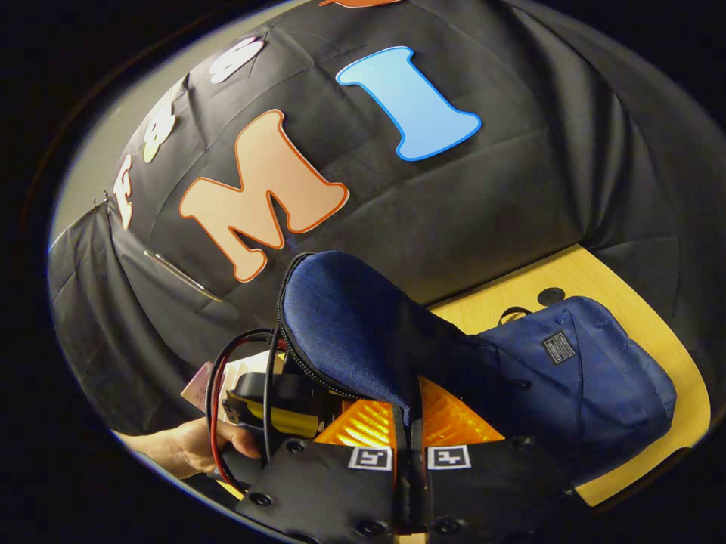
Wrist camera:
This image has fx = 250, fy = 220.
I'd like to know the distance between pixel (x=373, y=196) and pixel (x=218, y=232). In millimetres, please. Digits only.
368
depth of pixel (x=373, y=196)
In millimetres, please. Digits only.
381
Camera distance of pixel (x=360, y=194)? In millimetres, please. Digits only.
383
